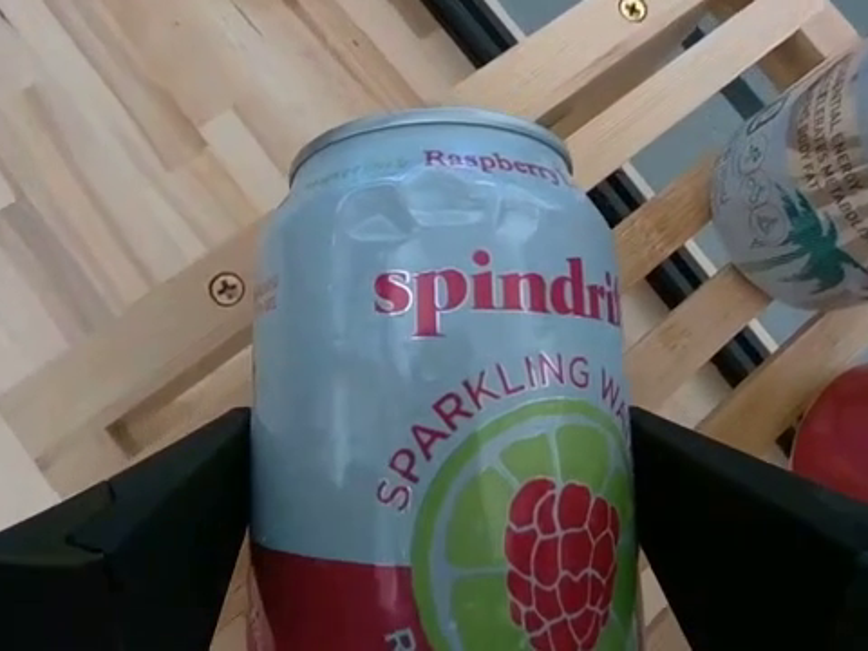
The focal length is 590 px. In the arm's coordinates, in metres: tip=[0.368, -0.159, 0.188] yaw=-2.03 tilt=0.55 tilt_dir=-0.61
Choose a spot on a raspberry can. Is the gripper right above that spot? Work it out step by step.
Raspberry can: at (436, 398)
Going straight down, the gripper lands at: (440, 427)
Offset right in the picture ≈ -0.007 m
Offset up in the picture ≈ 0.003 m
Picture right, in the arm's axes = (cos(yaw), sin(yaw)) = (cos(-2.03), sin(-2.03)) = (-0.443, -0.896)
Picture up, in the arm's axes = (-sin(yaw), cos(yaw)) = (0.896, -0.443)
Move = offset right · picture right + offset up · picture up = -0.007 · (-0.443, -0.896) + 0.003 · (0.896, -0.443) = (0.006, 0.005) m
Goal = tip + move = (0.368, -0.159) + (0.006, 0.005) = (0.374, -0.154) m
Distance to move = √(0.006² + 0.005²) = 0.008 m
Lined up (within 0.02 m)? 0.008 < 0.02, so yes
